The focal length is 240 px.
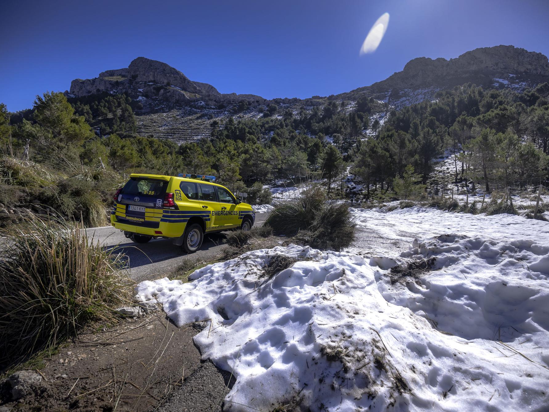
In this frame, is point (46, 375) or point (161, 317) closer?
point (46, 375)

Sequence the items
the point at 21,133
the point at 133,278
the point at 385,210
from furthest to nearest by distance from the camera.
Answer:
the point at 21,133 > the point at 385,210 > the point at 133,278

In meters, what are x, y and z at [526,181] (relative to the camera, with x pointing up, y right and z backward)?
(2.71, 28.06, -26.11)

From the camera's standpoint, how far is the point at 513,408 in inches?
55.6

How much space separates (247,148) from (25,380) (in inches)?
1656

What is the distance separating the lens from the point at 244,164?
38.5 m

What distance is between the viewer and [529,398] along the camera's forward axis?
4.76 ft

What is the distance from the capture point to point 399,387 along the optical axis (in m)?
1.60

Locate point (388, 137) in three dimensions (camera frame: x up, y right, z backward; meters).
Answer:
(12.53, 20.86, -43.88)

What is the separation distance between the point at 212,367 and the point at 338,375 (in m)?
1.04

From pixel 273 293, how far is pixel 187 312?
3.31 feet

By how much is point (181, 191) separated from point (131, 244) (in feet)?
7.09

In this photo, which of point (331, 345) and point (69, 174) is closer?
point (331, 345)

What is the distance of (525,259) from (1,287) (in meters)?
5.76

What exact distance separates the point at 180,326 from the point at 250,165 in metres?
36.8

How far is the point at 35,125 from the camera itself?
1893cm

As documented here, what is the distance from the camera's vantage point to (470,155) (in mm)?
28747

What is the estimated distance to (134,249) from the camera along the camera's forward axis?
19.1 ft

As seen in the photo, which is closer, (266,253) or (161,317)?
(161,317)

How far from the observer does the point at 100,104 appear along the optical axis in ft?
265

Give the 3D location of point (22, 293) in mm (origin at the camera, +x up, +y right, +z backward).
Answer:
(-747, -2151, -2174)

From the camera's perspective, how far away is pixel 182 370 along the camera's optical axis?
2.06 m

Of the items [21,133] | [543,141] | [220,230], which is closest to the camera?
[220,230]
